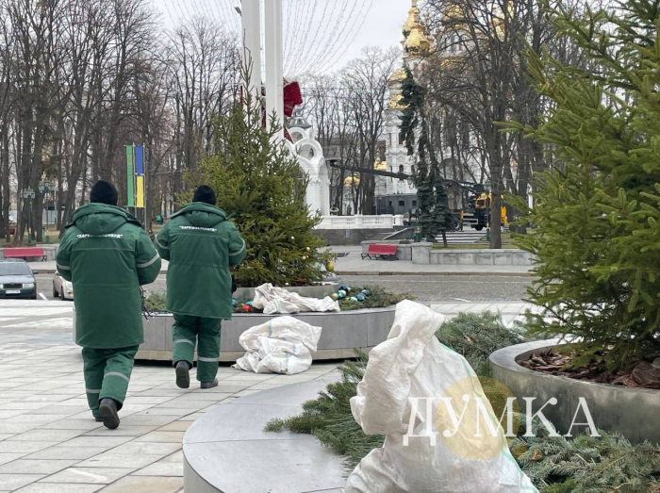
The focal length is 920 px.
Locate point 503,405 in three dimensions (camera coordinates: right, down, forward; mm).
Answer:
(889, 819, 4707)

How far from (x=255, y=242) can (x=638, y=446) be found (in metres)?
8.21

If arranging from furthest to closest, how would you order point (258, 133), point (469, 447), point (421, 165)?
1. point (421, 165)
2. point (258, 133)
3. point (469, 447)

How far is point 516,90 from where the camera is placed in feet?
119

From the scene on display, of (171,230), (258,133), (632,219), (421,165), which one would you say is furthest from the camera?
(421,165)

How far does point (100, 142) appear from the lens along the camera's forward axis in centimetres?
5444

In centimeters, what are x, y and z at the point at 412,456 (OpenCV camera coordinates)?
(30, 77, 337)

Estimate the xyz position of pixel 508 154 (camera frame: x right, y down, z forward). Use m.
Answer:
(8.02, -4.15, 41.12)

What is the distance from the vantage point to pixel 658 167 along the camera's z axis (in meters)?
4.39

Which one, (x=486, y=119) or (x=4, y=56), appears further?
(x=4, y=56)

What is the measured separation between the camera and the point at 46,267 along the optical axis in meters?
39.0

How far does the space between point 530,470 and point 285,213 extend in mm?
8306

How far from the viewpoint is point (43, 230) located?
66.2m

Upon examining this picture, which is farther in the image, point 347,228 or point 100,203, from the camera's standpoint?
point 347,228

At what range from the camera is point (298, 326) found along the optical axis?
10.1m

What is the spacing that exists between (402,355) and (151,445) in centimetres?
347

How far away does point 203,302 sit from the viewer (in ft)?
28.2

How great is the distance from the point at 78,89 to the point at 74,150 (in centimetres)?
453

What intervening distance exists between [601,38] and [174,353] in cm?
514

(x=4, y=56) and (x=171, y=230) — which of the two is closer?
(x=171, y=230)

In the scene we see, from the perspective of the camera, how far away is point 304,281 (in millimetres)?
12039

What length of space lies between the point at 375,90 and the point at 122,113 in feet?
88.9

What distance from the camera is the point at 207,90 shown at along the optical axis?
6203 centimetres
